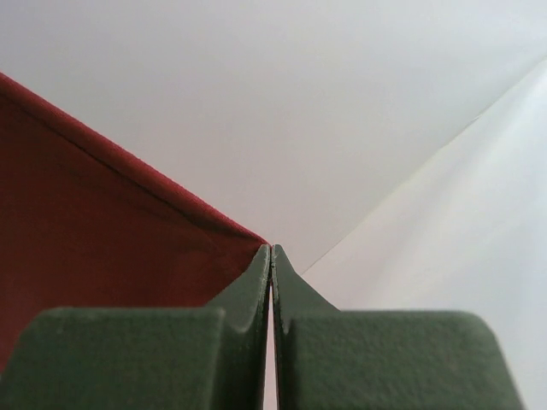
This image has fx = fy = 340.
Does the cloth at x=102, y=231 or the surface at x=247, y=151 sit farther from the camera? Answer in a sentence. Comparing the surface at x=247, y=151 and the cloth at x=102, y=231, the more distant object is the surface at x=247, y=151.
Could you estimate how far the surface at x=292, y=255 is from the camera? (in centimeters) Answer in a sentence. The surface at x=292, y=255 lies at roughly 73.2 cm from the camera.
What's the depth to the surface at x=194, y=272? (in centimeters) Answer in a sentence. In camera coordinates, the surface at x=194, y=272 has a depth of 15.9 cm.
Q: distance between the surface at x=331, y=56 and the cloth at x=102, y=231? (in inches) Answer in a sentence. The straight-line distance between the surface at x=331, y=56 and the cloth at x=102, y=231 is 19.1 in.
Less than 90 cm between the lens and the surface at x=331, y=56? Yes
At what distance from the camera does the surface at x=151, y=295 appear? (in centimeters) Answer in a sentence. From where the picture was taken, the surface at x=151, y=295 is about 16.5 cm away.
